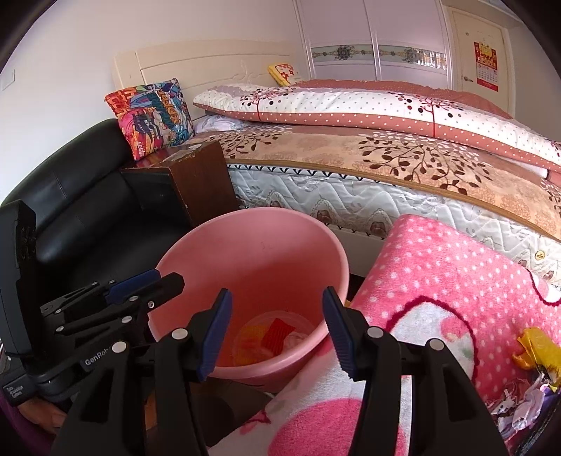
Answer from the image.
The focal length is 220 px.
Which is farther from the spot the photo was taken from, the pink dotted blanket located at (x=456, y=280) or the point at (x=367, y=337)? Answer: The pink dotted blanket located at (x=456, y=280)
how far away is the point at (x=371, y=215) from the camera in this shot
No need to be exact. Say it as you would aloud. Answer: Fifty centimetres
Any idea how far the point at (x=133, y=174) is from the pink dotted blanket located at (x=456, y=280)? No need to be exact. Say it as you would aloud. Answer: Eighty-eight centimetres
